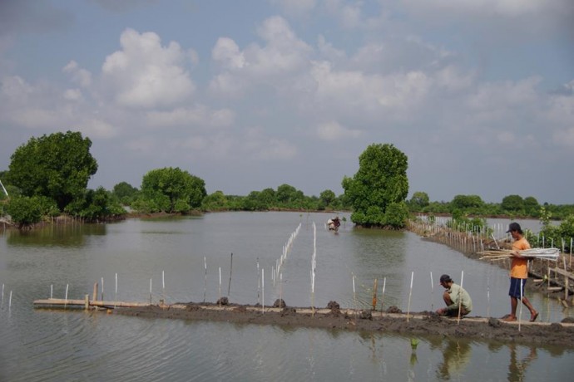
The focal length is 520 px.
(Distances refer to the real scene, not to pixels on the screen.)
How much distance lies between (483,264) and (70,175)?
105 feet

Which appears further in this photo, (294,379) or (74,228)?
(74,228)

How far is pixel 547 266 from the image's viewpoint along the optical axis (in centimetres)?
1512

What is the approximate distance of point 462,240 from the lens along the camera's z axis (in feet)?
88.6

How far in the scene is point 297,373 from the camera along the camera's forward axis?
7.97 metres

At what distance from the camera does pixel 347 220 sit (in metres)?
56.9

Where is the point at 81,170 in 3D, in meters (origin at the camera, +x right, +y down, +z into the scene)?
(-16.57, -1.65, 41.62)

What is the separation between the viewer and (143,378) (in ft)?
24.8

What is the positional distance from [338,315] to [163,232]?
26435mm

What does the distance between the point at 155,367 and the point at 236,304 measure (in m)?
3.29

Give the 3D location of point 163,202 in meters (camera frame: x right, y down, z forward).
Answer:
(-15.33, 1.39, 63.94)

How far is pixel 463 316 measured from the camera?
10117 millimetres

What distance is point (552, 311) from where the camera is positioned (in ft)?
39.7

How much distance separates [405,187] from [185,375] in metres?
38.3

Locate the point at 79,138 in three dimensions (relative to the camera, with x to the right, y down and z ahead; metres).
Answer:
(-17.24, -4.39, 42.78)

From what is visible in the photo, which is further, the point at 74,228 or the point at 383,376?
the point at 74,228

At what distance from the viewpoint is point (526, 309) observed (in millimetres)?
11805

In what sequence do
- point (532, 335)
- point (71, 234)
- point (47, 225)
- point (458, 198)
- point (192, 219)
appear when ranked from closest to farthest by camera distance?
point (532, 335) → point (71, 234) → point (47, 225) → point (192, 219) → point (458, 198)

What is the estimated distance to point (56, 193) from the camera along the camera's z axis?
40.0m

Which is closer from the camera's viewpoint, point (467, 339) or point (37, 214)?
point (467, 339)

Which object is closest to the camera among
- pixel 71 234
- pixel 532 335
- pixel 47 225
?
pixel 532 335

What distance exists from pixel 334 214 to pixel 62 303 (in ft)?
216

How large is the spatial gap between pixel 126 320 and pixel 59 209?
32.8m
